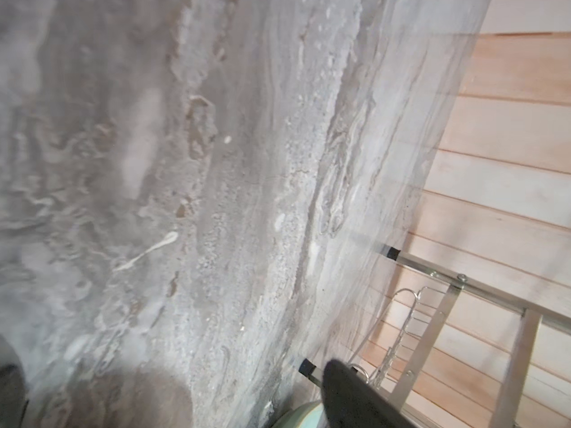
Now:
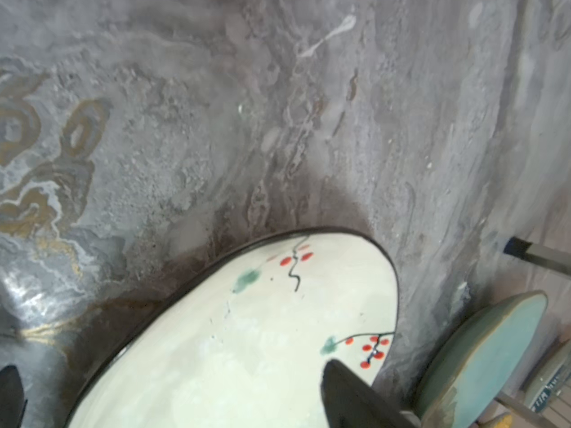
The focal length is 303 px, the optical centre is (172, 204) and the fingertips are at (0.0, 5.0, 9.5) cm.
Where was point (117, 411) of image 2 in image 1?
out of view
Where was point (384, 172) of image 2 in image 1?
[201, 344]
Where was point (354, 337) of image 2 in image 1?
out of view
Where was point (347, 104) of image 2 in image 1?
[167, 300]
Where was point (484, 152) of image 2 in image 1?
[285, 309]
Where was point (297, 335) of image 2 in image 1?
out of view
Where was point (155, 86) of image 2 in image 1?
out of view
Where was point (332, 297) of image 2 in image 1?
out of view
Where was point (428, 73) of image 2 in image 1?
[242, 264]
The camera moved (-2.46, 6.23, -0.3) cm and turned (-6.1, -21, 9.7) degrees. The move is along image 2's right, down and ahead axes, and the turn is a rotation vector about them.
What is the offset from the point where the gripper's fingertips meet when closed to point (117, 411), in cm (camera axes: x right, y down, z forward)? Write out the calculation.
In image 1: out of view, so can't triangulate
Depth by eye ≈ 12.0 cm
Right of the camera ≈ -2.2 cm
Down from the camera ≈ 7.7 cm
Offset = (right, down, depth) - fingertips = (-2.2, 7.7, 12.0) - (0.0, 5.0, 9.5) = (-2.2, 2.7, 2.5) cm
Would closing now pinch that exact spot? no
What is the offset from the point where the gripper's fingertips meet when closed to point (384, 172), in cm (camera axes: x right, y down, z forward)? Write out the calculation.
In image 1: (201, 344)
Lens distortion: small, but non-square pixels can throw off triangulation
Depth by eye ≈ 15.8 cm
Right of the camera = (x - centre x) × depth / focal length = (384 - 172) × 15.8 / 303 = 11.1 cm
Down from the camera = (y - centre y) × depth / focal length = (172 - 204) × 15.8 / 303 = -1.7 cm
Offset = (right, down, depth) - fingertips = (11.1, -1.7, 15.8) - (0.0, 5.0, 9.5) = (11.1, -6.7, 6.3) cm
Would closing now pinch that exact spot? no
